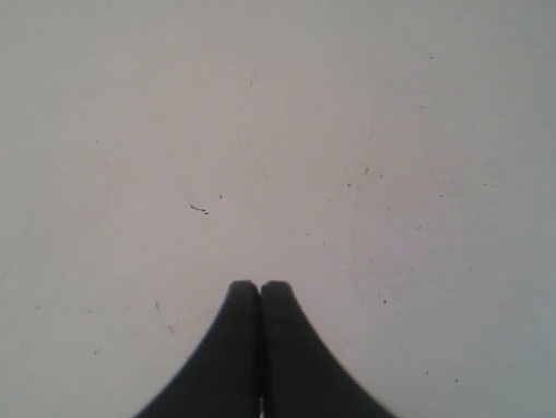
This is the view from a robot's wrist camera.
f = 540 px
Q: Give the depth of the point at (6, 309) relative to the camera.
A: approximately 282 mm
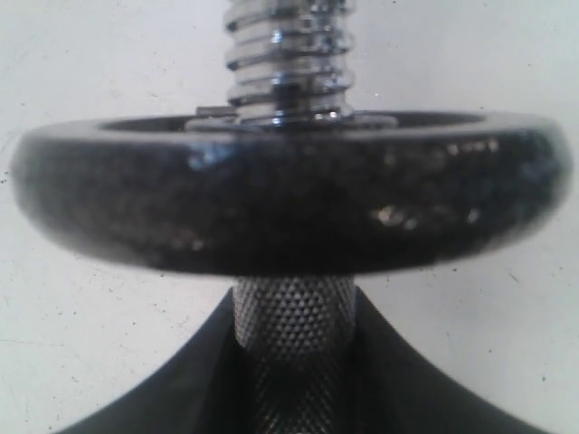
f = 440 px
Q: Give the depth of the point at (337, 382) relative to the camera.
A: approximately 84 mm
